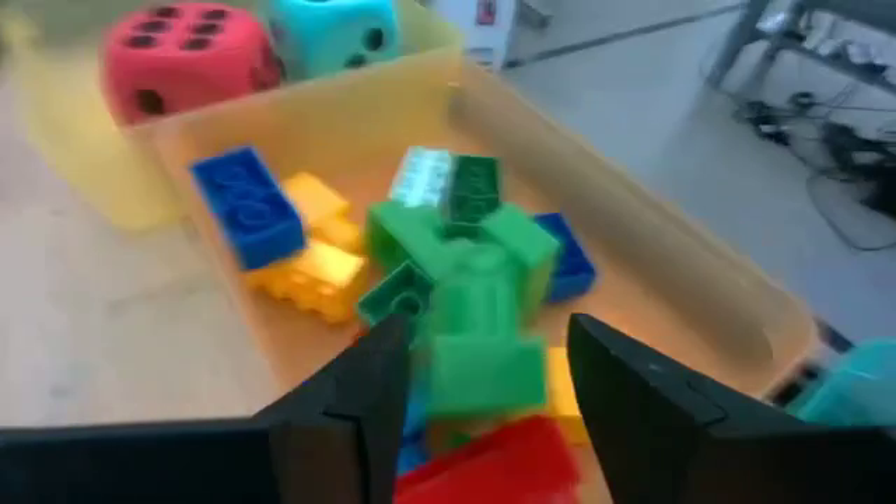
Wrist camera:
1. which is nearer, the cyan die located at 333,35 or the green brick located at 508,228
The green brick, by the look of it.
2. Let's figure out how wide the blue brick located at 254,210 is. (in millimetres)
About 29 mm, judging by the image.
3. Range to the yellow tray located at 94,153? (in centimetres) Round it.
The camera is 21 cm from the yellow tray located at 94,153.
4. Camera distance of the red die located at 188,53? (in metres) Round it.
About 0.24 m from the camera.
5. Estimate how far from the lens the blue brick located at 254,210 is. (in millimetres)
Maybe 198 mm.
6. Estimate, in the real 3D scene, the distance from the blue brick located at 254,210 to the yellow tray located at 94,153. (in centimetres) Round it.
Around 9 cm, point to point.
